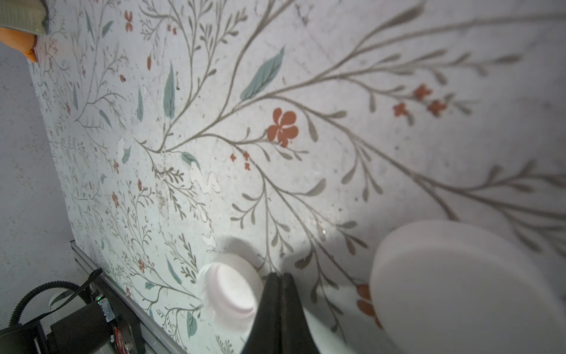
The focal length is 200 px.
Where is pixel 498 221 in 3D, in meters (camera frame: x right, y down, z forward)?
(0.056, 0.012, 0.051)

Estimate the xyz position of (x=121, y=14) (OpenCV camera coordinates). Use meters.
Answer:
(-0.116, -0.107, 0.143)

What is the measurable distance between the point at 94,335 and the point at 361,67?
1.461 ft

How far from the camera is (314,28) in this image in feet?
0.22

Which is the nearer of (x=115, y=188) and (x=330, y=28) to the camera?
(x=330, y=28)

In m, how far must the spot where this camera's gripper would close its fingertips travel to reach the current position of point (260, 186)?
0.05

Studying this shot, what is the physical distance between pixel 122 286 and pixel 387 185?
37.3 centimetres

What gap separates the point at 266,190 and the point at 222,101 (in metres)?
0.05

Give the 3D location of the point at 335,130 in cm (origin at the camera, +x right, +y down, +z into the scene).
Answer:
(2.0, -1.4, 7.0)

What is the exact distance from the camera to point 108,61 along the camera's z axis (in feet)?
0.56

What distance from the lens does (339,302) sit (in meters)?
0.08

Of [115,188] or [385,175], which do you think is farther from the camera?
[115,188]

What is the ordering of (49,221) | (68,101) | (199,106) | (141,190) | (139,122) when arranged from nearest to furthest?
(199,106), (139,122), (141,190), (68,101), (49,221)

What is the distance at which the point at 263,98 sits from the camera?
0.09 metres

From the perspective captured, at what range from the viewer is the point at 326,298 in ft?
0.28

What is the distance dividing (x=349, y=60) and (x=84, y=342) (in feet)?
1.47

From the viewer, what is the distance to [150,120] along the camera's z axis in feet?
0.48

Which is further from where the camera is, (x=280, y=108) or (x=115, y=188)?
(x=115, y=188)

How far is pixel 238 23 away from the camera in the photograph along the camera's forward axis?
8.6cm

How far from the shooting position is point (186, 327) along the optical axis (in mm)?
180

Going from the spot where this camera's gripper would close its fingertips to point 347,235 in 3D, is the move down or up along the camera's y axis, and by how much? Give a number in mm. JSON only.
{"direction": "up", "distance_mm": 29}

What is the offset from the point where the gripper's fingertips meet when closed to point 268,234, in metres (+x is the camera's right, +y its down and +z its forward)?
(-0.007, -0.022, 0.004)

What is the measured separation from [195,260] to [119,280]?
0.774 feet

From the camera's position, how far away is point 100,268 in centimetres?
34.5

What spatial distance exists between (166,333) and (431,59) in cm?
29.7

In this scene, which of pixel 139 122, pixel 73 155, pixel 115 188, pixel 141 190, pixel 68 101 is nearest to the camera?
pixel 139 122

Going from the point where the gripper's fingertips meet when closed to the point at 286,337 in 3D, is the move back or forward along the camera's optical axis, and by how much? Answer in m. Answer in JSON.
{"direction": "back", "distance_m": 0.030}
